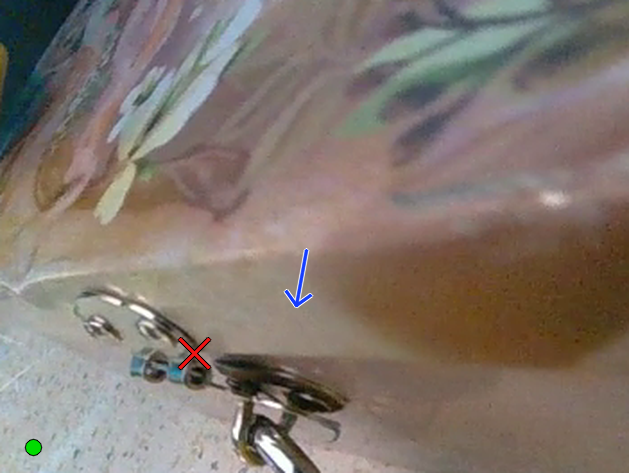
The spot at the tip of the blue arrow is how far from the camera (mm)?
61 mm
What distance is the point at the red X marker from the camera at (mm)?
90 mm
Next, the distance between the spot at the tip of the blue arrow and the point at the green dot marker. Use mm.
264 mm
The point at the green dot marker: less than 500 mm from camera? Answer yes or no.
yes
